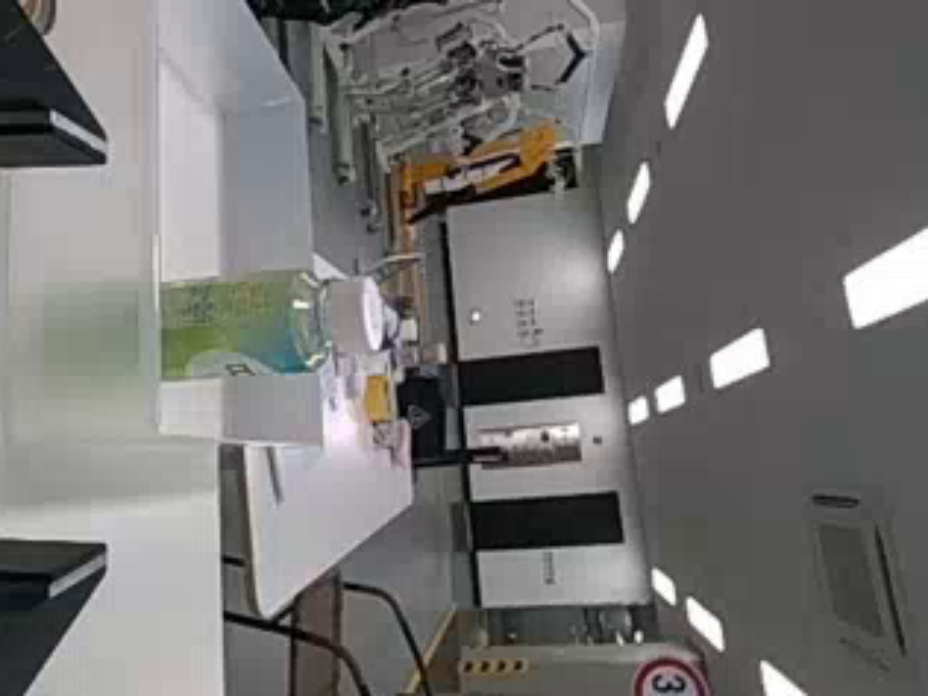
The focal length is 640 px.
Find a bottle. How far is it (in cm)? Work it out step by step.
Location: (262, 324)
Edges: (269, 274), (274, 374)
Span in pixels = sqrt((274 - 269)**2 + (374 - 274)**2) = 100 px
True span ~ 5.3 cm
Depth = focal length * true span / span in pixels = 640 * 5.3 / 100 = 33.9 cm
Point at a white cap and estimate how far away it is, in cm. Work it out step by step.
Location: (356, 303)
Edges: (356, 280), (356, 353)
Span in pixels = 353 - 280 = 73 px
True span ~ 3.8 cm
Depth = focal length * true span / span in pixels = 640 * 3.8 / 73 = 33.3 cm
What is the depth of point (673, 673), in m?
3.93
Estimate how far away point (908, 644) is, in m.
2.90
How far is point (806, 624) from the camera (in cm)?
395.1
